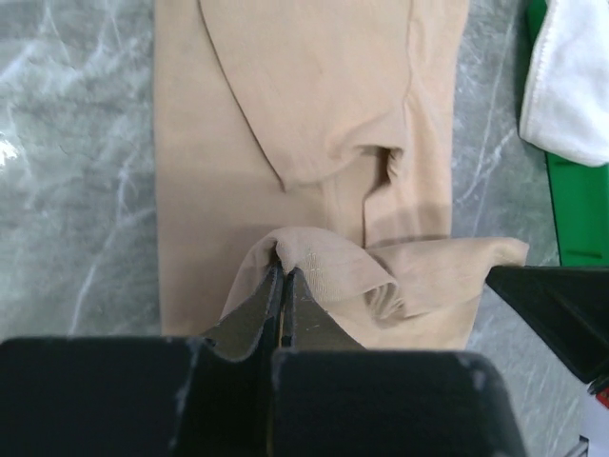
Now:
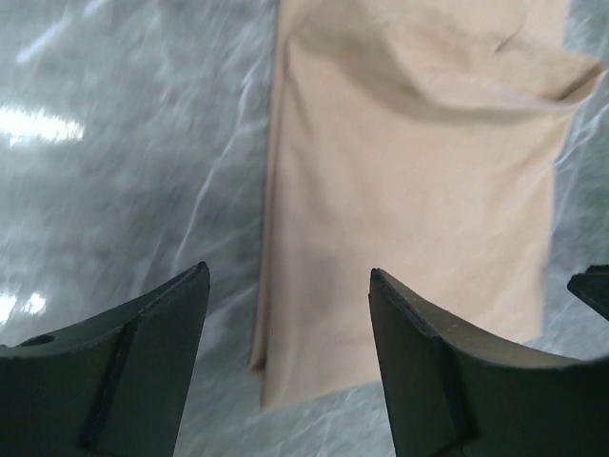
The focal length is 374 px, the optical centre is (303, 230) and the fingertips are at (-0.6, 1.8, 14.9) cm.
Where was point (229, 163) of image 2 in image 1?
[112, 256]
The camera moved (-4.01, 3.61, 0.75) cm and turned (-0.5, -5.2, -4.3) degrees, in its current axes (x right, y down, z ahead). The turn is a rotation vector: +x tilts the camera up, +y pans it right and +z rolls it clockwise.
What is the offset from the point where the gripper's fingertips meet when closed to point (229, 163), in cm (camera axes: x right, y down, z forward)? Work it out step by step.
In image 1: (112, 256)
Lens distortion: small
With the camera's turn undone = (112, 256) rotated by (0.5, 5.2, 4.3) degrees = (152, 239)
Parallax in x = 152 - 229 = -77 px
Pixels from centre = 152 - 303 = -151 px
Depth = (focal length * move right - pixels from centre * move ahead) / parallax = (374 * (-4.01) - (-151) * 0.75) / (-77) = (-1499.74 - (-113.25)) / (-77) = -1386.49 / (-77) = 18.0 cm
Right of the camera = (x - centre x) * depth / focal length = (229 - 303) * 18.0 / 374 = -3.6 cm
Down from the camera = (y - centre y) * depth / focal length = (163 - 230) * 18.0 / 374 = -3.2 cm
Offset = (right, down, depth) - fingertips = (-3.6, -3.2, 18.0) - (-0.6, 1.8, 14.9) = (-3.0, -5.0, 3.1) cm
Between the fingers? no
